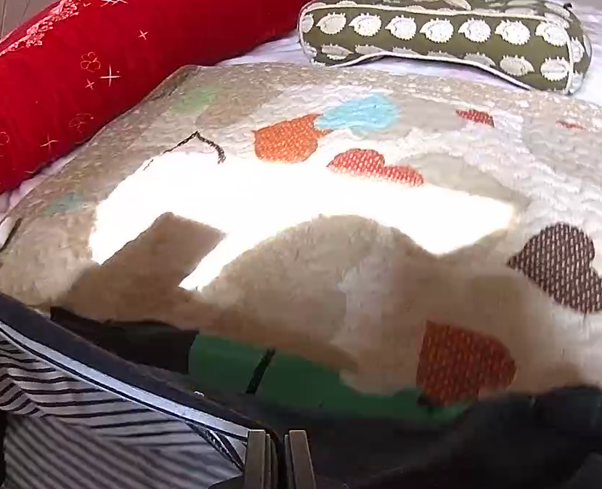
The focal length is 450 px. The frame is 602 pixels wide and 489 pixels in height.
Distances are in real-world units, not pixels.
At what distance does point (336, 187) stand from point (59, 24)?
49.4 centimetres

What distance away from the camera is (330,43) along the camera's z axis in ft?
1.982

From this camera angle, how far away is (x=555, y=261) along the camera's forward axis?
270 millimetres

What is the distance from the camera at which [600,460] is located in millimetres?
152

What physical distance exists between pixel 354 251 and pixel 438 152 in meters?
0.144

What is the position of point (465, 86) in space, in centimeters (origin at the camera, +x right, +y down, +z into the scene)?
(20.3, -20.2, 50.5)

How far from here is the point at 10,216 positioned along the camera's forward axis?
1.508ft

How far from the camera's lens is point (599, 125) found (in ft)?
1.341

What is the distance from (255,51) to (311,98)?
0.350 meters

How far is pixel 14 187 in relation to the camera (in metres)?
0.548

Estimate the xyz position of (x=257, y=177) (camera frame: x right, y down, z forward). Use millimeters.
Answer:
(-39, -62, 406)

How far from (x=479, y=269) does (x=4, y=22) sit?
1632 millimetres

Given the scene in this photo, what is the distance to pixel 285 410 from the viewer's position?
0.669 feet

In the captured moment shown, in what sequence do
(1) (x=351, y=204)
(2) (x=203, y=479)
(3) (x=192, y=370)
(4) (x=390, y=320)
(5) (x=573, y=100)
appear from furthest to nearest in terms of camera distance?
1. (5) (x=573, y=100)
2. (1) (x=351, y=204)
3. (4) (x=390, y=320)
4. (3) (x=192, y=370)
5. (2) (x=203, y=479)

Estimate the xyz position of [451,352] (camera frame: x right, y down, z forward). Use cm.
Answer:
(8.5, 5.7, 23.4)

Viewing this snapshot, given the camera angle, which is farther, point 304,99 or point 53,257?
point 304,99

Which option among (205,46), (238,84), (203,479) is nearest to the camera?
(203,479)

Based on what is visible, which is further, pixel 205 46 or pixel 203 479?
pixel 205 46

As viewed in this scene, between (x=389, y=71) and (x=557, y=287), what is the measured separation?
431mm

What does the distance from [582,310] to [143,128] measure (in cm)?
55.1

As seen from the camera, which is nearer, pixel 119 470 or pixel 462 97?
pixel 119 470

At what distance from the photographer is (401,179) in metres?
0.360

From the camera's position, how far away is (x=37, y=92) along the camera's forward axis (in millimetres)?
500
